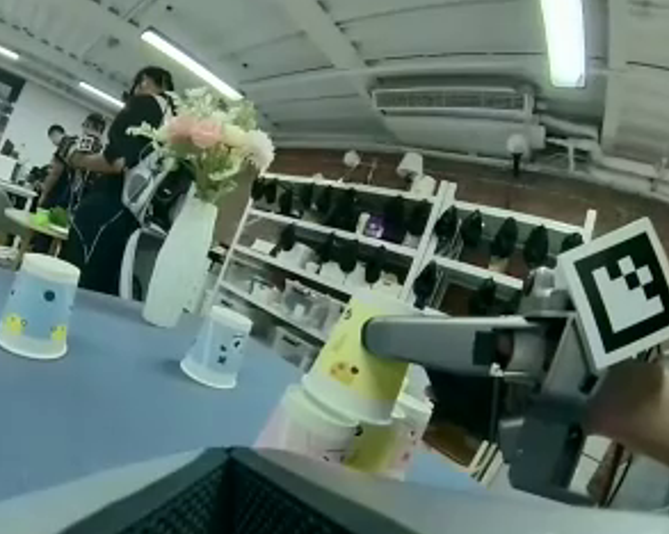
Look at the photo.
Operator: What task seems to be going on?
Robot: Stacking paper cups
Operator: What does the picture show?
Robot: A gripper handling a yellow cup on a stack of cups, on a blue table with other cups and a vase of flowers.
Operator: Distance of pixel (103, 240) from the lens (m)?
Robot: 1.20
Operator: What distance separates the yellow cup at pixel (355, 366) from the camera (m)?
Robot: 0.22
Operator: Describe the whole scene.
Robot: A gripper with a square black-and-white marker is at a yellow cup on top of other cups on a blue table. Two more blue cups and a white vase of flowers stand on the table. Behind it are people and white shelves full of dark items in a room with ceiling lights.
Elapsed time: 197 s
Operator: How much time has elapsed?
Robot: 197 seconds
